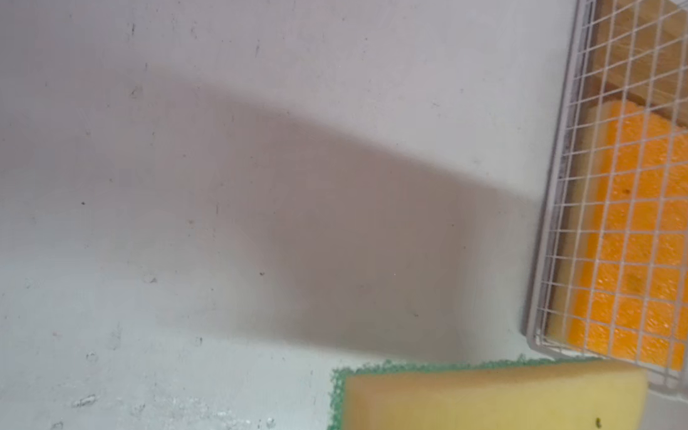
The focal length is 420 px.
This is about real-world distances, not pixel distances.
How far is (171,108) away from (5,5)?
0.057 metres

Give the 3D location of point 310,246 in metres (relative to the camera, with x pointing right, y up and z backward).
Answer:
(-0.014, -0.013, -0.186)

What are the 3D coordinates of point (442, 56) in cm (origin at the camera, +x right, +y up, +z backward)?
(4.8, 7.1, -20.7)

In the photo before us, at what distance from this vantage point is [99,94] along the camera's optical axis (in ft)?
0.545

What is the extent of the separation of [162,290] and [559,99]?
215mm

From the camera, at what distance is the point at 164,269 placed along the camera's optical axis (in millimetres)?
169

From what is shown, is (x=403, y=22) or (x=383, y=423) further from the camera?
(x=403, y=22)

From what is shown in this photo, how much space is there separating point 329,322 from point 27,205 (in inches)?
4.64

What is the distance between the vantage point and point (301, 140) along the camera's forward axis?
0.611 ft

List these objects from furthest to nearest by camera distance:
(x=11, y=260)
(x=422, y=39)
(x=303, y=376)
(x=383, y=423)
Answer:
1. (x=422, y=39)
2. (x=303, y=376)
3. (x=11, y=260)
4. (x=383, y=423)

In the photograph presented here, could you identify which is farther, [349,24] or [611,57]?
[611,57]

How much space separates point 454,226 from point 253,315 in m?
0.103

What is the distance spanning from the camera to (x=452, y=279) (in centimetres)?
20.5

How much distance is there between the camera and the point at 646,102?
0.206 meters

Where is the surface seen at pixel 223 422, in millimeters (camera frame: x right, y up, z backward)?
(-50, -81, -173)

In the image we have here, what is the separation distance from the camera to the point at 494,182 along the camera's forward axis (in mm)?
213

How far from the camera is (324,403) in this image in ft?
0.606

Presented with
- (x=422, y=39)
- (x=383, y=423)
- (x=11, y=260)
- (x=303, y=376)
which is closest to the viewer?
(x=383, y=423)

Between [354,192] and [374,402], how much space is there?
0.378 feet

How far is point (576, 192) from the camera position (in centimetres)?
21.2

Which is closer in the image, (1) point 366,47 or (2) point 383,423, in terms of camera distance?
(2) point 383,423

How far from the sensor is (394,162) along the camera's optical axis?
0.198 meters

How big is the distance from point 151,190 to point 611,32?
0.742 feet
